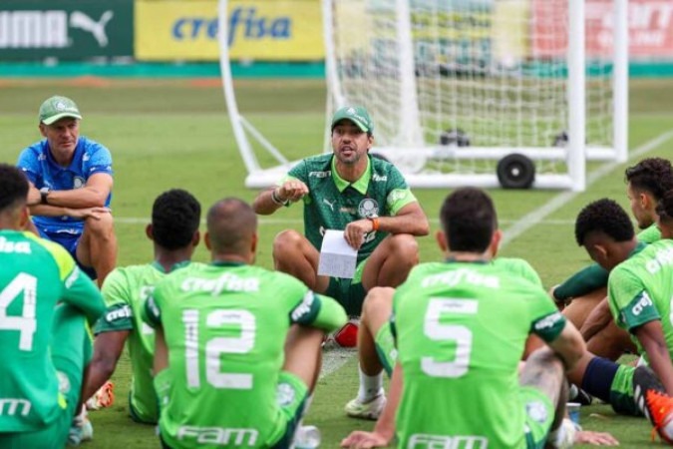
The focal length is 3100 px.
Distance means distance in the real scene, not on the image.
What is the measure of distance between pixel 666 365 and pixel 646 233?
2.14 meters

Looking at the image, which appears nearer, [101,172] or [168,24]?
[101,172]

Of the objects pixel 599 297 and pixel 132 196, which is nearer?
pixel 599 297

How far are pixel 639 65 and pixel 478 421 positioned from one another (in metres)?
61.1

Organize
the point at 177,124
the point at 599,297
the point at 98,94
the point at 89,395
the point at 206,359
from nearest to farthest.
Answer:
1. the point at 206,359
2. the point at 89,395
3. the point at 599,297
4. the point at 177,124
5. the point at 98,94

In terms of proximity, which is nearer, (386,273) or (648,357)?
(648,357)

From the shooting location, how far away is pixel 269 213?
16719 mm

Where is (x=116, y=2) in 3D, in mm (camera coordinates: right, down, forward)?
(-4973, -5007, 69937)

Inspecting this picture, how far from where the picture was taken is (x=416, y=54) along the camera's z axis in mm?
37812

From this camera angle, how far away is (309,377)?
1151 cm

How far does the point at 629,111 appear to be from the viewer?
5287 centimetres

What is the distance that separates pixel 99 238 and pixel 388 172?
1581 mm

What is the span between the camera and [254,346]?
35.3ft

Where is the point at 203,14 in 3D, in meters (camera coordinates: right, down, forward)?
(-2.98, -4.72, 69.62)

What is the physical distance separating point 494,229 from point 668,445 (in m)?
2.16

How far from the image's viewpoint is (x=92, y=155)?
17469 mm

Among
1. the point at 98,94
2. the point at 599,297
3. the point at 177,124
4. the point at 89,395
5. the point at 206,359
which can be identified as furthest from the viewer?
the point at 98,94

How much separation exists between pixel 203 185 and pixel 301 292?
21.4 m

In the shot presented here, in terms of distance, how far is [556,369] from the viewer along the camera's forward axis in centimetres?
1139

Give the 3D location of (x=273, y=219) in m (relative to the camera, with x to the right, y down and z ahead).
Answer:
(-0.56, -0.05, 27.58)

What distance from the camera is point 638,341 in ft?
43.4

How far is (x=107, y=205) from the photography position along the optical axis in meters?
17.5

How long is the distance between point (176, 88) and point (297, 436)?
54611 mm
